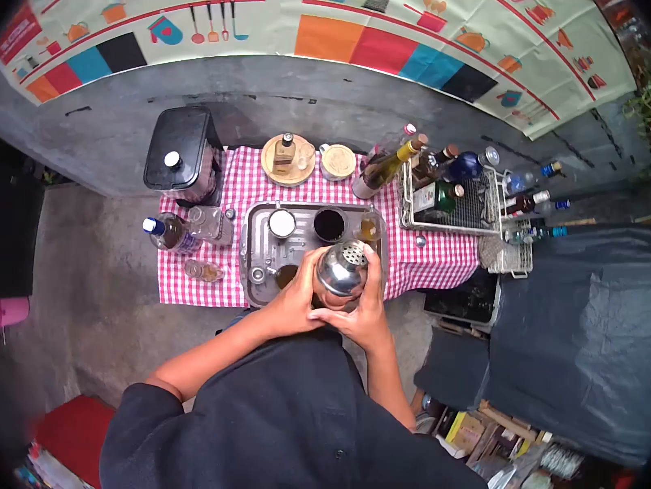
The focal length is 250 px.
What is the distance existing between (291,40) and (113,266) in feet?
5.31

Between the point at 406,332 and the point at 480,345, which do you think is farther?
the point at 406,332

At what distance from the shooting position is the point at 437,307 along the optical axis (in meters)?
1.35

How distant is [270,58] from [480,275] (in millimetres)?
1134

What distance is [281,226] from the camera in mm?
598

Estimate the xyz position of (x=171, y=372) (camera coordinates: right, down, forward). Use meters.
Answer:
(-0.242, 0.201, 0.301)

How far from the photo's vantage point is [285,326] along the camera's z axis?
0.33 m

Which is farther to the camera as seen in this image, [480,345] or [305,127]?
[480,345]

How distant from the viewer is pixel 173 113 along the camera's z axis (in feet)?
1.44

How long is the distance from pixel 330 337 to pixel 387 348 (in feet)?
0.39

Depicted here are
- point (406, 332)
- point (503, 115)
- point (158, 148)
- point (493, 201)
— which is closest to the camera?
point (158, 148)

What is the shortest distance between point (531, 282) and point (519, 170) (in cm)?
46.9

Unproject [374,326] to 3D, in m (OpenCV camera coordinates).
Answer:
(0.067, 0.113, 0.329)

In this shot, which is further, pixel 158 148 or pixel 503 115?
pixel 503 115

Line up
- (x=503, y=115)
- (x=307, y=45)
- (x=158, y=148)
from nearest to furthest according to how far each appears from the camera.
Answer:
(x=307, y=45)
(x=158, y=148)
(x=503, y=115)

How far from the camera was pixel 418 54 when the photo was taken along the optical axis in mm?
347

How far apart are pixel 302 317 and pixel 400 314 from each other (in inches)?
52.22

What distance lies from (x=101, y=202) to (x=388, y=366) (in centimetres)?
200.9

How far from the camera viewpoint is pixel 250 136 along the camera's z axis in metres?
0.69

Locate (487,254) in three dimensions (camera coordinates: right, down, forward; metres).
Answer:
(0.579, 0.035, 0.762)

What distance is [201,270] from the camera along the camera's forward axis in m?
0.51

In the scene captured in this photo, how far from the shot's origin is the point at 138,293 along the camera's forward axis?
1199 millimetres

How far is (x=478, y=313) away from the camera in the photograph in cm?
103.7
